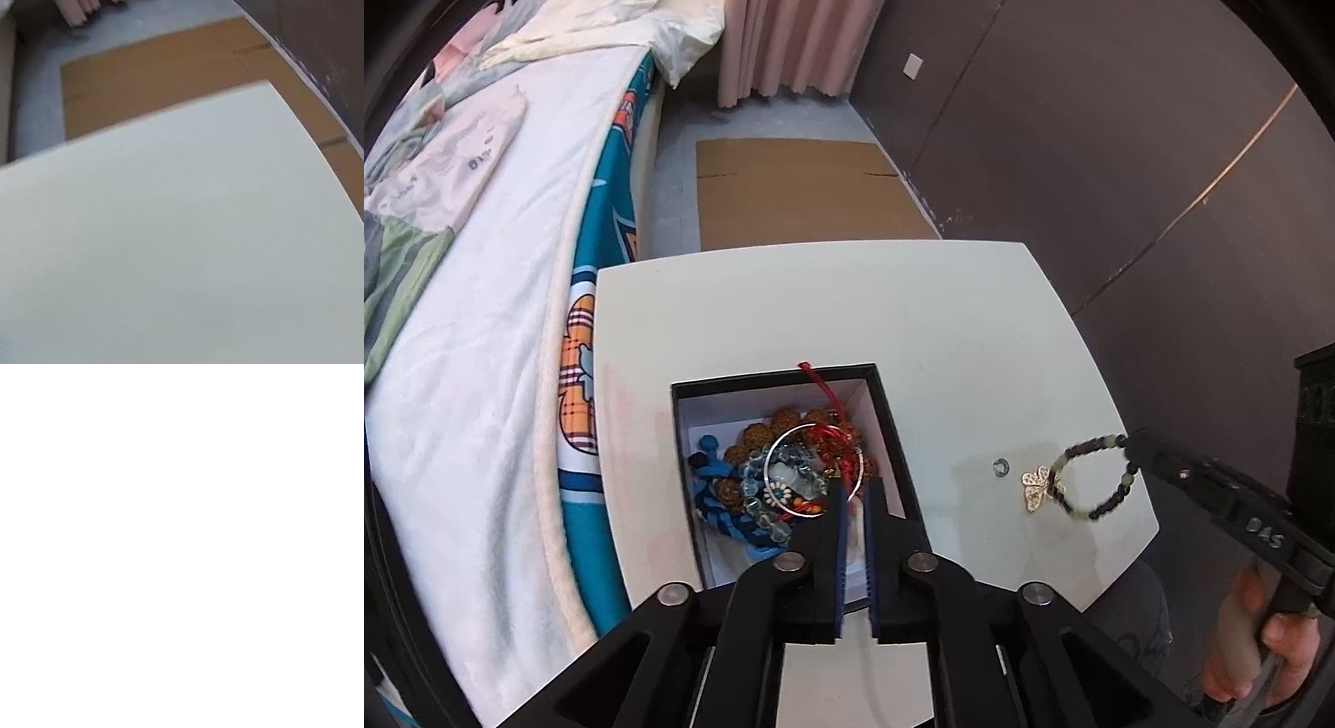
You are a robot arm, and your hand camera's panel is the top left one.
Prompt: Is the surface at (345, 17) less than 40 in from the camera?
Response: yes

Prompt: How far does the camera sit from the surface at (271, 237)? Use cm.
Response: about 24.3 cm

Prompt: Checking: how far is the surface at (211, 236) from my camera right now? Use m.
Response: about 0.250 m

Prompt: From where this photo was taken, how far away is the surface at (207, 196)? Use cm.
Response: about 27.1 cm

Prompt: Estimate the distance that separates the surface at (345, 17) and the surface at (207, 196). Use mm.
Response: about 702 mm

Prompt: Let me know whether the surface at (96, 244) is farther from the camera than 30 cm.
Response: no

